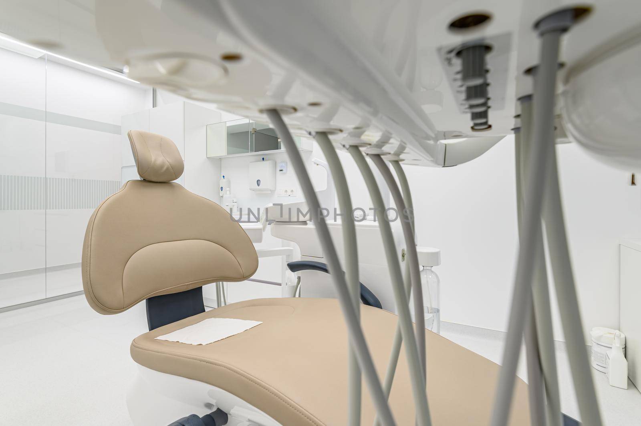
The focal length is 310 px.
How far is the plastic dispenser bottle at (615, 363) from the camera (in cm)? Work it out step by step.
Endpoints: (617, 331), (617, 388)
Real size ≈ 28.8 cm
Size in the image = 388 − 331 = 57 px
Distance from the camera = focal length × real size ÷ size in the image = 310 × 28.8 ÷ 57 = 156.6 cm
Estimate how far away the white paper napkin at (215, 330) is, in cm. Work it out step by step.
Endpoints: (156, 338), (262, 322)
Real size ≈ 33.8 cm
Size in the image = √((262 − 156)² + (338 − 322)²) = 107 px
Distance from the camera = focal length × real size ÷ size in the image = 310 × 33.8 ÷ 107 = 97.9 cm
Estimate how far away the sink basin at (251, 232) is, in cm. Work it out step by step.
Endpoints: (240, 225), (262, 225)
Real size ≈ 12.2 cm
Size in the image = 262 − 240 = 22 px
Distance from the camera = focal length × real size ÷ size in the image = 310 × 12.2 ÷ 22 = 171.9 cm
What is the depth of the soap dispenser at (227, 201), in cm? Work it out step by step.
Endpoints: (226, 187), (229, 213)
Real size ≈ 30.1 cm
Size in the image = √((229 − 226)² + (213 − 187)²) = 26 px
Distance from the camera = focal length × real size ÷ size in the image = 310 × 30.1 ÷ 26 = 358.9 cm
